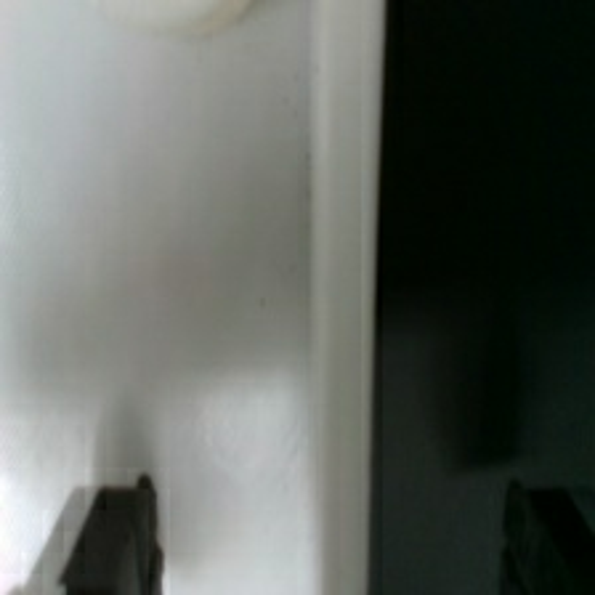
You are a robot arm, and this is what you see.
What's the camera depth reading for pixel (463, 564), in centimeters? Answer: approx. 10.7 centimetres
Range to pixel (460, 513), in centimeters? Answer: approx. 10.4 centimetres
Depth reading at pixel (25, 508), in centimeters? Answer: approx. 9.7 centimetres
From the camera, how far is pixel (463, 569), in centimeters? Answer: approx. 10.7 centimetres
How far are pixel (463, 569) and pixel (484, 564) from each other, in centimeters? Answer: approx. 0.5 centimetres
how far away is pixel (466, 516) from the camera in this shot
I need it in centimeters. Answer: approx. 10.4 centimetres
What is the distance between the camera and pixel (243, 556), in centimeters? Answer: approx. 10.3 centimetres
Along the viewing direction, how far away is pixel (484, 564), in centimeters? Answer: approx. 10.7 centimetres
